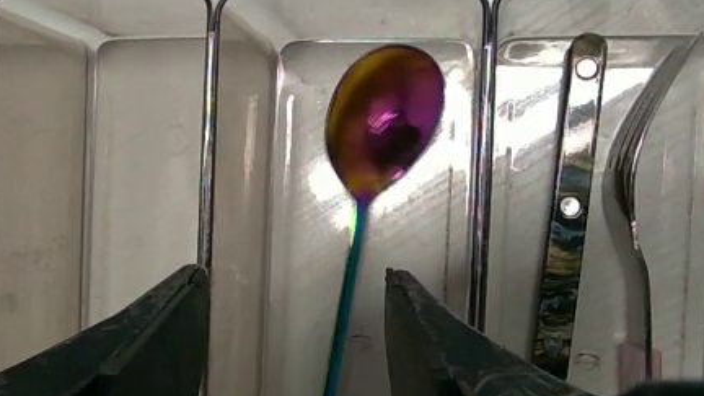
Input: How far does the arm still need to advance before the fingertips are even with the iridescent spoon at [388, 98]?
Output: 7.6 cm.
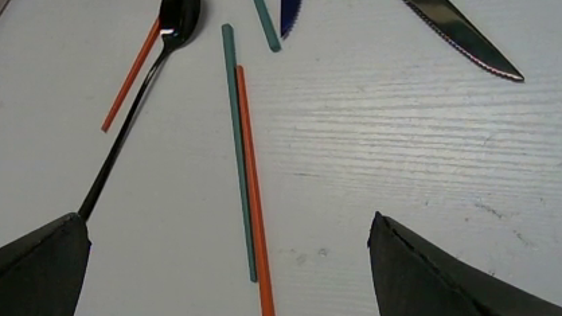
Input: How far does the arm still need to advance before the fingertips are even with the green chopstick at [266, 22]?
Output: 23.8 cm.
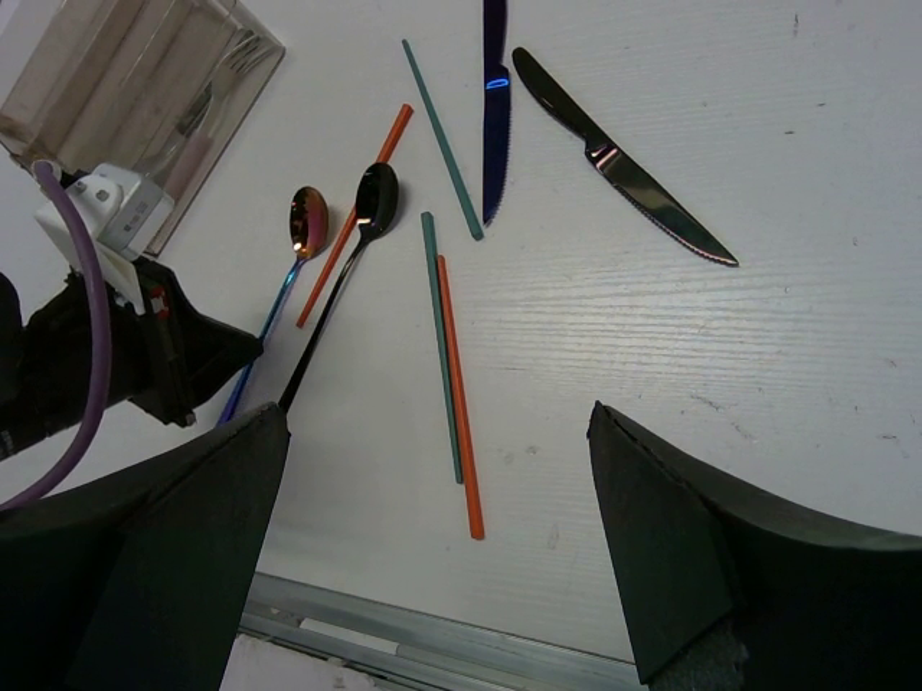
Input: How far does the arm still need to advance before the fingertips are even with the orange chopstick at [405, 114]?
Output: 32.3 cm.
